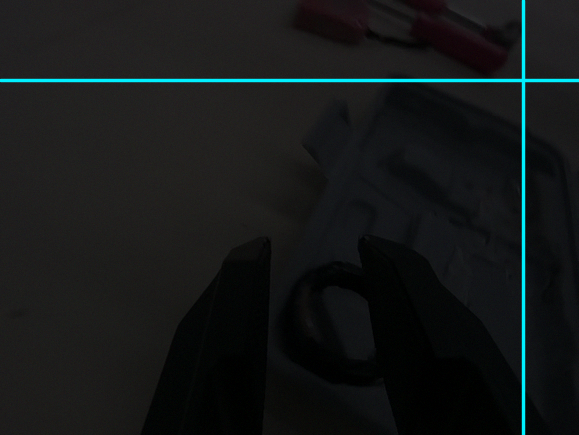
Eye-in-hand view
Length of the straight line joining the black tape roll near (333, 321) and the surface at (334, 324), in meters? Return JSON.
{"estimate_m": 0.001}
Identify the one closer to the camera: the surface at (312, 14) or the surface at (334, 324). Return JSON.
{"estimate": "surface at (334, 324)"}
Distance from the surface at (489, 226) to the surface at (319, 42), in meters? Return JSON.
{"estimate_m": 0.189}
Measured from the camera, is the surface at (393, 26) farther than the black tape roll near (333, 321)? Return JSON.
{"estimate": true}
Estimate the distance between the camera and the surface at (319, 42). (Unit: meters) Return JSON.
{"estimate_m": 0.275}
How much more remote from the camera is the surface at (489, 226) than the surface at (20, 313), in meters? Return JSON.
{"estimate_m": 0.056}
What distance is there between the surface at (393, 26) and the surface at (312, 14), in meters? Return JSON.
{"estimate_m": 0.091}
